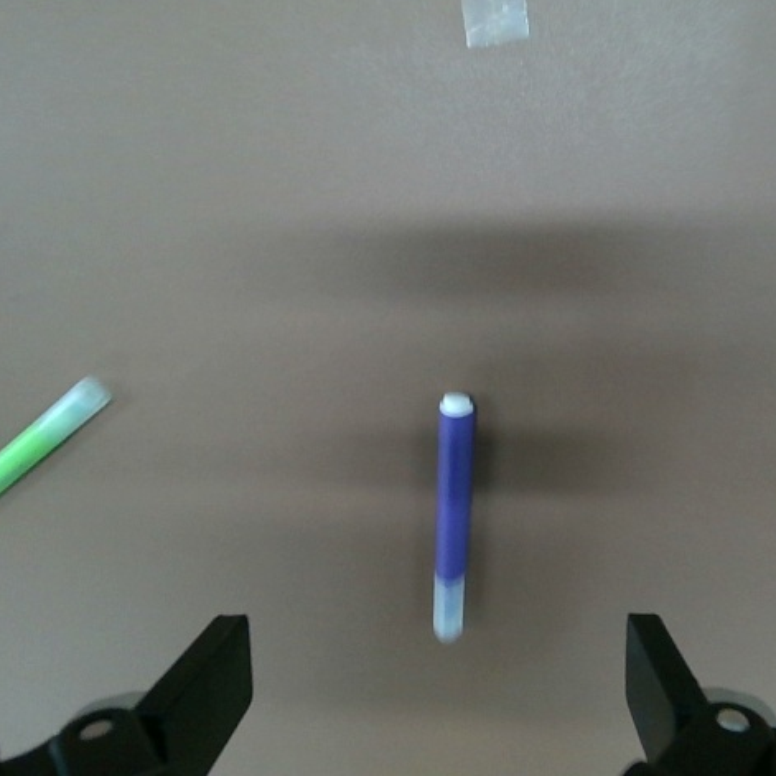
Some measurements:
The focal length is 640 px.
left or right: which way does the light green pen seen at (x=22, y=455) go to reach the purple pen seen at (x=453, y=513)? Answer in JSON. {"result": "right"}
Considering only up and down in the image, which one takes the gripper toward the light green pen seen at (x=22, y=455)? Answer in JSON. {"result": "up"}
